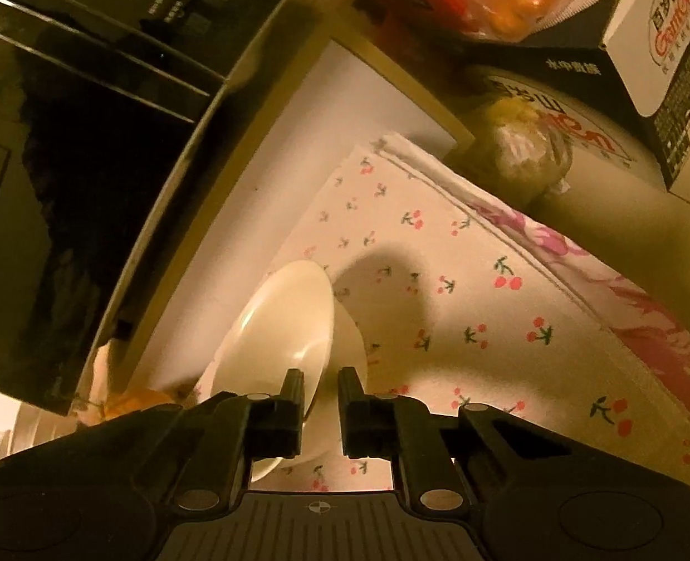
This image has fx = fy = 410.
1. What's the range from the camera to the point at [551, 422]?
13.3 centimeters, roughly.
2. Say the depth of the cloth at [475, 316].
Its depth is about 17.8 centimeters.
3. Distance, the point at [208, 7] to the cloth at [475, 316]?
I'd say 24.7 centimeters.
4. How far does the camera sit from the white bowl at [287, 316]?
Roughly 21.5 centimeters from the viewpoint.
